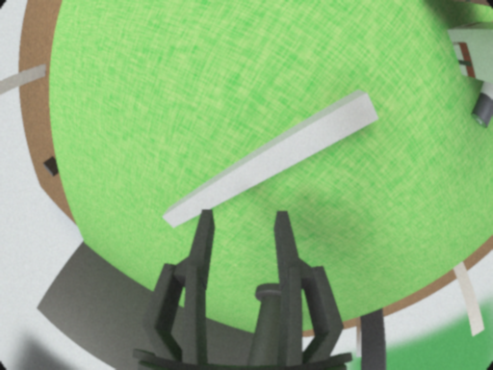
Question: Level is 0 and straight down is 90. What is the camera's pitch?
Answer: 53°.

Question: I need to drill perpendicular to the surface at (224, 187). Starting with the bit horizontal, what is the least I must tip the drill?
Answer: 90°.

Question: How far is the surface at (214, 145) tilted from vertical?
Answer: 90°.

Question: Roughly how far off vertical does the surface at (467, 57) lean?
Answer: 0°.

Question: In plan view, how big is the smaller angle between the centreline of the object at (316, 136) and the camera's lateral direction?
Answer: 39°.

